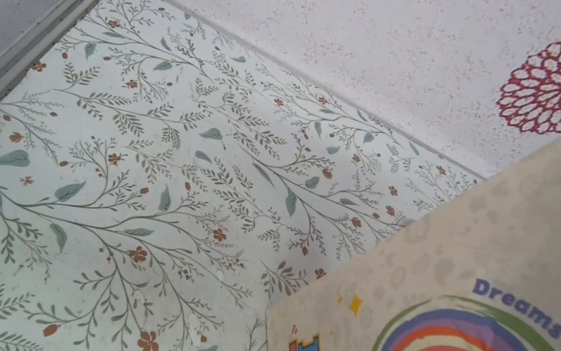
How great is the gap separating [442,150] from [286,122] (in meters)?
0.35

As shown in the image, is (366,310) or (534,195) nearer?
(534,195)

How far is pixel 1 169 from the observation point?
28.2cm

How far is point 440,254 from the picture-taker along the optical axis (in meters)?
0.19

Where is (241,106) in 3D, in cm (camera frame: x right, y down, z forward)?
(-6.1, -9.0, 49.3)

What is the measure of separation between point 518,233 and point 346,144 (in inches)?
16.03

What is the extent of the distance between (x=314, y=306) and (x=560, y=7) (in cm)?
53.6

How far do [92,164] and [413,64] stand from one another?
0.52 meters

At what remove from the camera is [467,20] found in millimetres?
576

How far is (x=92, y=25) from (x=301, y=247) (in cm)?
38.3

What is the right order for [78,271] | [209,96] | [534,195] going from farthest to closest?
[209,96], [78,271], [534,195]

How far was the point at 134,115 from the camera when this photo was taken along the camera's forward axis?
0.39 metres

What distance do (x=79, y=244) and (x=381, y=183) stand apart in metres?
0.42

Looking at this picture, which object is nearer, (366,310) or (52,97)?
(366,310)

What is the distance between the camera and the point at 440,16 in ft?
1.88

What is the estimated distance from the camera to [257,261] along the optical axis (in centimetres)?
37.2

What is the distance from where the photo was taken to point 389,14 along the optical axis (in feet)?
1.89

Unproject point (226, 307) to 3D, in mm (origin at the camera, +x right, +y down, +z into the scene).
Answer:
(-55, 121, 327)

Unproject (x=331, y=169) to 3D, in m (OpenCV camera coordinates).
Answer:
(0.066, -0.007, 0.517)

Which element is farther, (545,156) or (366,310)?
(366,310)

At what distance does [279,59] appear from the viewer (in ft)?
2.04

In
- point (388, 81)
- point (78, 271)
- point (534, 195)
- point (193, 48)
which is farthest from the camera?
point (388, 81)

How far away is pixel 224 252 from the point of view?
358 mm
